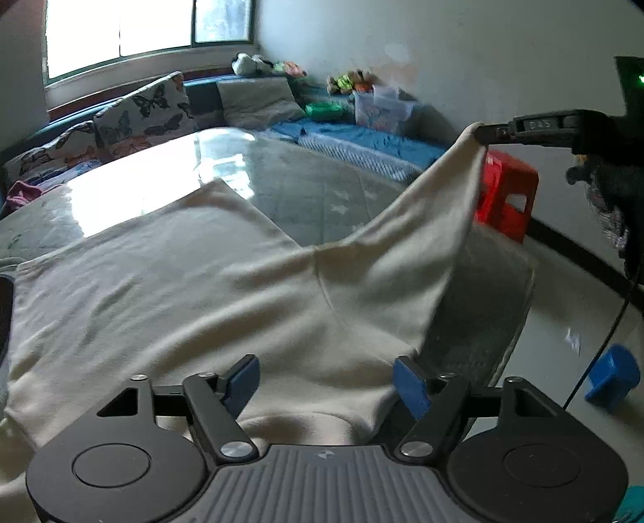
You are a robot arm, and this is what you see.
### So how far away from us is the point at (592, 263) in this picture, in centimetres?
141.9 centimetres

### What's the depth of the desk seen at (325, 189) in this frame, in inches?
15.2 inches

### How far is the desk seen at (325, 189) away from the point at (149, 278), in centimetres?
24.0 centimetres

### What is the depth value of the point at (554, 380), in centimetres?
89.3 centimetres

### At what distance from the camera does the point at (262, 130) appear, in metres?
1.839 metres

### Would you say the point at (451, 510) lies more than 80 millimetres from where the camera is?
no

